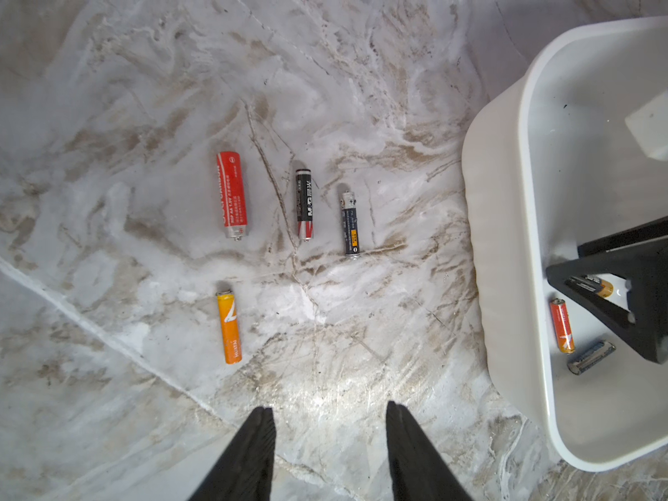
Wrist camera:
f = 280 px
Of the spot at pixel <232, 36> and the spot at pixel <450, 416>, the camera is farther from the spot at pixel <450, 416>.
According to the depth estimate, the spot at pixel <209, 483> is 6.1 centimetres from the camera.
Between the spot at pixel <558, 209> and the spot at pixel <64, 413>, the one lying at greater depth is the spot at pixel <558, 209>.
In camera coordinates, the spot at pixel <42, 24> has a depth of 15.5 centimetres.
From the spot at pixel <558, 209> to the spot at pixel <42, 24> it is 36.0 centimetres.
